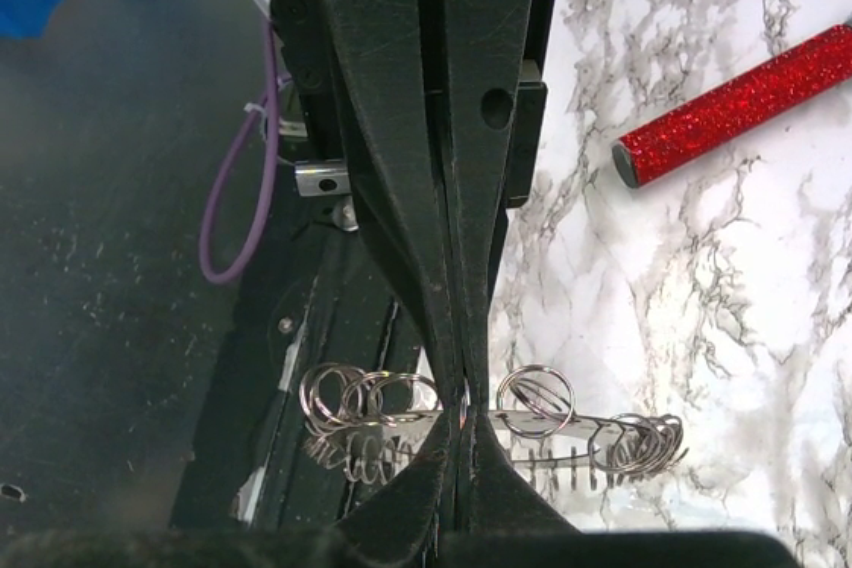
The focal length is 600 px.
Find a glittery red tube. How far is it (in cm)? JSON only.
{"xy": [828, 58], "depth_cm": 41.5}
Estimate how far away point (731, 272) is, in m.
0.42
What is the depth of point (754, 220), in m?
0.43
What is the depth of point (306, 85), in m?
0.16
